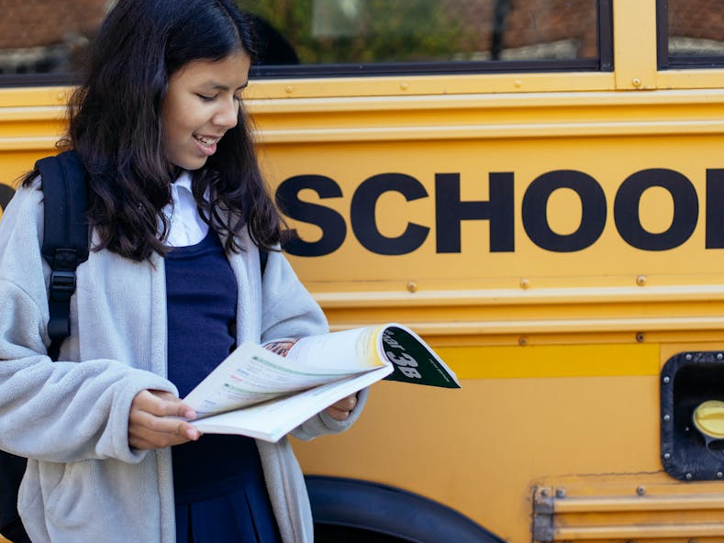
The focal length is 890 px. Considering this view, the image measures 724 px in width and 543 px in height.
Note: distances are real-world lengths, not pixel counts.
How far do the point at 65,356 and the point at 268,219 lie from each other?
36cm

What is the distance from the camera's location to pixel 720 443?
1.75 m

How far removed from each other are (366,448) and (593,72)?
834 mm

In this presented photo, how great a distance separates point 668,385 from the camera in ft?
5.61

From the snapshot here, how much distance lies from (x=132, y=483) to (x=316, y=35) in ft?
3.00

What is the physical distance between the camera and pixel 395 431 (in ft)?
5.61

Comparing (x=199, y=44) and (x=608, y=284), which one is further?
(x=608, y=284)

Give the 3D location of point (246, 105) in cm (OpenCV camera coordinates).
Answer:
(-22, -31, 165)

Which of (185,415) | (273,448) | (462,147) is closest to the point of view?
(185,415)

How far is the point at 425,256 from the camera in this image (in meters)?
1.68

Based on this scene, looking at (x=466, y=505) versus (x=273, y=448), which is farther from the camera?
(x=466, y=505)

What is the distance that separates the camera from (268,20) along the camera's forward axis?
5.50 feet

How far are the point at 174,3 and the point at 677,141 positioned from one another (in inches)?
38.2

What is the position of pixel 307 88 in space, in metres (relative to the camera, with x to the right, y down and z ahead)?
(-0.10, -0.34, 1.66)

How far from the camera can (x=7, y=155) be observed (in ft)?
5.46

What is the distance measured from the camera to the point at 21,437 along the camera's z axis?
3.67 ft

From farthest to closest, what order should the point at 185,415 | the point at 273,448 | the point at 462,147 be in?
1. the point at 462,147
2. the point at 273,448
3. the point at 185,415

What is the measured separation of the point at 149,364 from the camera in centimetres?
119

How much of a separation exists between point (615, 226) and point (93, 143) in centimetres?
96

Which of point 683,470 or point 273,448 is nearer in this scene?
point 273,448

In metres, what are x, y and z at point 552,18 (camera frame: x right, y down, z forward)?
(0.36, -0.48, 1.68)

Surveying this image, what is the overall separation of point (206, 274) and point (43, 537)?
0.43 m

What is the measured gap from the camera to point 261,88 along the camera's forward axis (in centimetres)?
166
